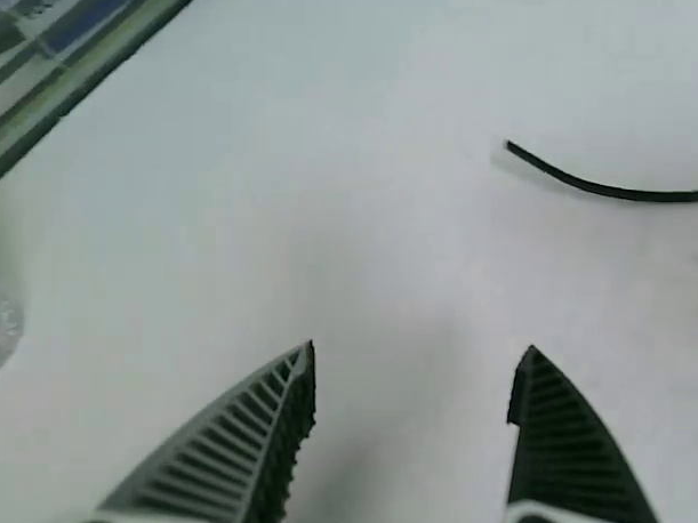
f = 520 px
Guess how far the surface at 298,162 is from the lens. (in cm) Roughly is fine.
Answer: 24 centimetres
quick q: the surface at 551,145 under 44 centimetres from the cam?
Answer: yes
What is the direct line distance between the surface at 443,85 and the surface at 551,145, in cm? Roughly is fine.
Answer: 6 centimetres
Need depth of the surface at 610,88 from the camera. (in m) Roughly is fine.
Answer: 0.22 metres
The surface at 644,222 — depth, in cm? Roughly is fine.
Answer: 19 centimetres
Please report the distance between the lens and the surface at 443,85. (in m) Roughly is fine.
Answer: 0.24 metres
